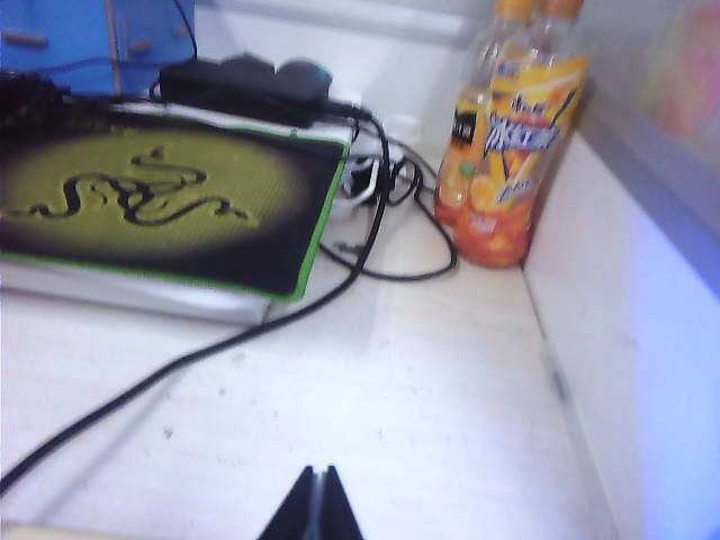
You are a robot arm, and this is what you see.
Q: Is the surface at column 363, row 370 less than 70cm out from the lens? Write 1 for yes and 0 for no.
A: 1
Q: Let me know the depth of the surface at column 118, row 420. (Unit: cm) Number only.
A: 26.4
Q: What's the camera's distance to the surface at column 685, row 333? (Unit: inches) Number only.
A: 8.9
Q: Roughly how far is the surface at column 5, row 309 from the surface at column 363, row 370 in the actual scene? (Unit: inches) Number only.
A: 8.7
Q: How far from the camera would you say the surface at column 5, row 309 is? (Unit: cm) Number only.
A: 31.2
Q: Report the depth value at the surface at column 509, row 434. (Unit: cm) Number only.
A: 29.3
